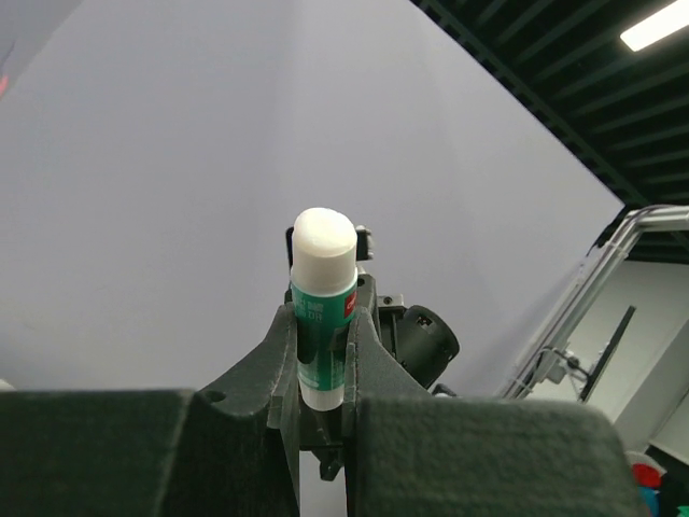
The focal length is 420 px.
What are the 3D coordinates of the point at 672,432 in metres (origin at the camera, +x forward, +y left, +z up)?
(2.672, -2.076, -1.080)

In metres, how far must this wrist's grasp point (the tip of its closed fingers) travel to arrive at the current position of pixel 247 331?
0.65

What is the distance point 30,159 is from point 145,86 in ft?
0.75

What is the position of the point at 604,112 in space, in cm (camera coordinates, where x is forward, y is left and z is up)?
(235.0, -144.4, 85.1)

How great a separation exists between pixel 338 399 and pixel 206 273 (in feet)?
2.11

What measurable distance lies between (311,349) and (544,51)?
2.63 meters

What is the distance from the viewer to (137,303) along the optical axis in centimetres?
73.8

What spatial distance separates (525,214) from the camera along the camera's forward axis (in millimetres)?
817

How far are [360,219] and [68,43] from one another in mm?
568

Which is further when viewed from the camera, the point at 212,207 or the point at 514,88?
the point at 514,88

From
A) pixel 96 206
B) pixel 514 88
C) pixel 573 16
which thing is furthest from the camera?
pixel 514 88

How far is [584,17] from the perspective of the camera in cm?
191.0

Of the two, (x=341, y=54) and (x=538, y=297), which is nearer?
(x=341, y=54)

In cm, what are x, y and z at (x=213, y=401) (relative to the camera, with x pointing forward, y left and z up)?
(7.1, 2.3, -2.3)

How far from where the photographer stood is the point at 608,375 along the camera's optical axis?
9.437ft

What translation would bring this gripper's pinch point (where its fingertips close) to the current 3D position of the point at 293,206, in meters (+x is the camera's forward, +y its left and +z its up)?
(0.610, 0.092, 0.122)

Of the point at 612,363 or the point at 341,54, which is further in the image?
the point at 612,363

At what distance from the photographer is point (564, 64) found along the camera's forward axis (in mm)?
2185

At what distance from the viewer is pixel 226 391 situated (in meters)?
0.08

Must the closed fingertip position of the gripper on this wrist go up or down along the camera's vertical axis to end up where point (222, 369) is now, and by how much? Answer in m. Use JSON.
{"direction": "down", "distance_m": 0.174}

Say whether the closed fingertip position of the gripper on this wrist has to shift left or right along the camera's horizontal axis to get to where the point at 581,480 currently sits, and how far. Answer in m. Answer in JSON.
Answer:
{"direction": "right", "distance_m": 0.023}

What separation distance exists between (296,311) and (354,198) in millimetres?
654

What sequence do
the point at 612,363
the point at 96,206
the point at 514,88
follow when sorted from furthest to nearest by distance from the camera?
the point at 612,363, the point at 514,88, the point at 96,206

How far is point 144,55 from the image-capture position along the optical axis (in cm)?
70.8

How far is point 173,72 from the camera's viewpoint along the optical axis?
716 millimetres

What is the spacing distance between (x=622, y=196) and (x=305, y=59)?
278.4cm

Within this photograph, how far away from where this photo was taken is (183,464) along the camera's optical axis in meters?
0.04
